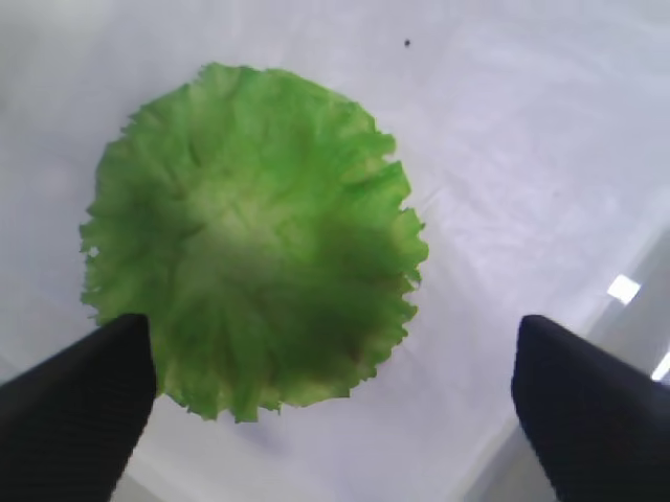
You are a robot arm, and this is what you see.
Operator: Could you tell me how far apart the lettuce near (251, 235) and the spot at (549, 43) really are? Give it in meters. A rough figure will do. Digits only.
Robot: 0.12
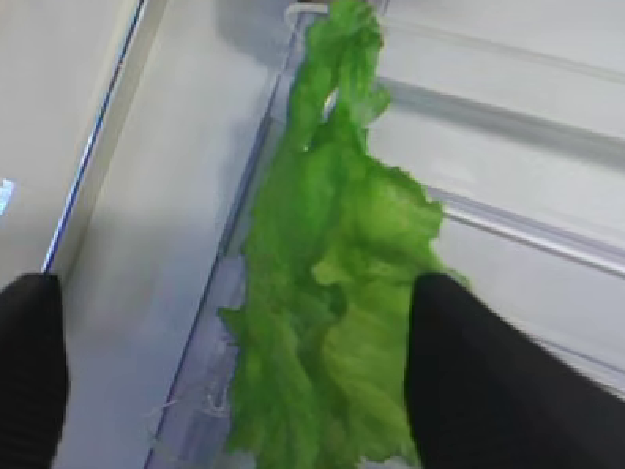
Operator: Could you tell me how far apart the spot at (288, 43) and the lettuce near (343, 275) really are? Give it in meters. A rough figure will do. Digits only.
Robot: 0.11
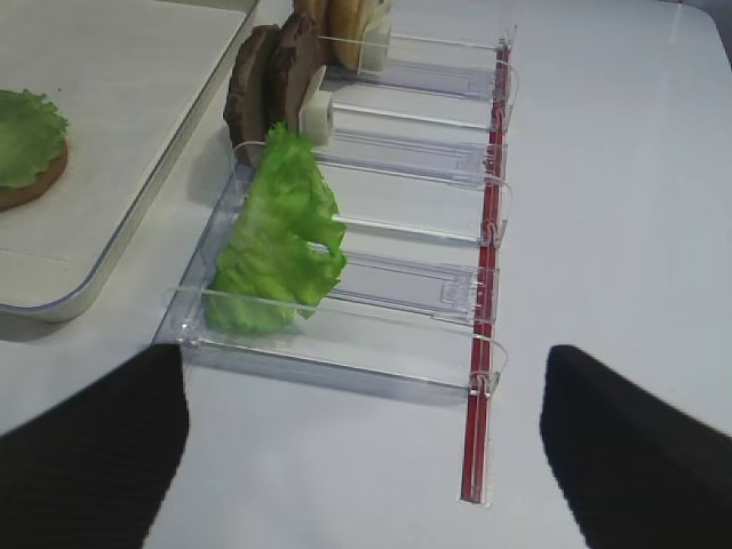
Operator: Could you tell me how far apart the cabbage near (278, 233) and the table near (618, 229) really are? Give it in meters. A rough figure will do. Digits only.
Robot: 0.24
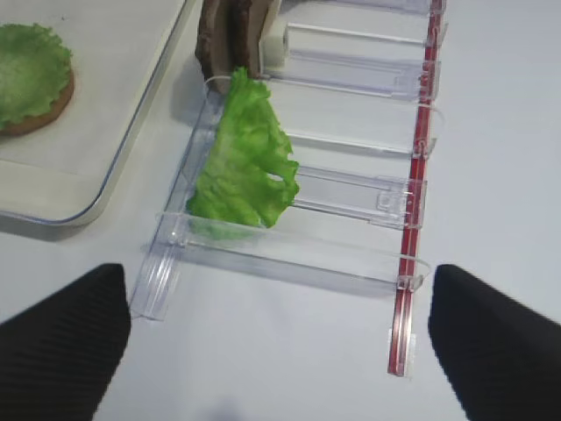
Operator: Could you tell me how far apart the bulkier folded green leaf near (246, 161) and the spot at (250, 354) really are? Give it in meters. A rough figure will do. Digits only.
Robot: 0.13
